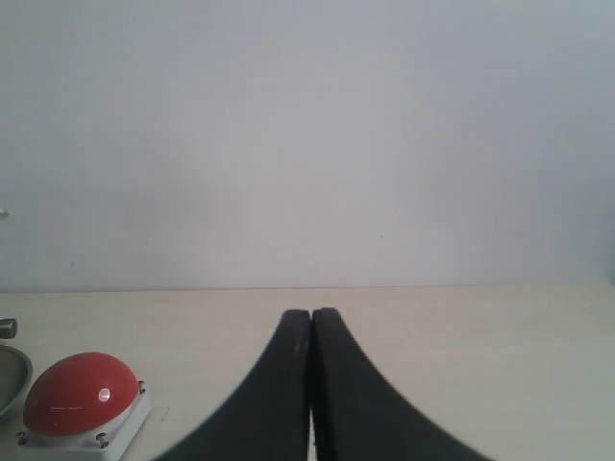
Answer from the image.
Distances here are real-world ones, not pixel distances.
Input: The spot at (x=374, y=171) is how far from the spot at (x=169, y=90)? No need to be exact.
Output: Around 0.29 m, point to point.
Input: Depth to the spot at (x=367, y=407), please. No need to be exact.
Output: About 0.07 m from the camera.
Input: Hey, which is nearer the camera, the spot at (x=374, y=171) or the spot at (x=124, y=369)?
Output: The closer one is the spot at (x=124, y=369).
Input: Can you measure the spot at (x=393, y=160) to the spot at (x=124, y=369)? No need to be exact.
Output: Looks like 0.42 m.
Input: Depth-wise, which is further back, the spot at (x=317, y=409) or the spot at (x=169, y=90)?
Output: I'd go with the spot at (x=169, y=90).
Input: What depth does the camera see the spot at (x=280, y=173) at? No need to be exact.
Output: Somewhere near 0.66 m.
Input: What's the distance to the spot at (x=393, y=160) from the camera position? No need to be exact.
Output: I'd estimate 0.65 m.
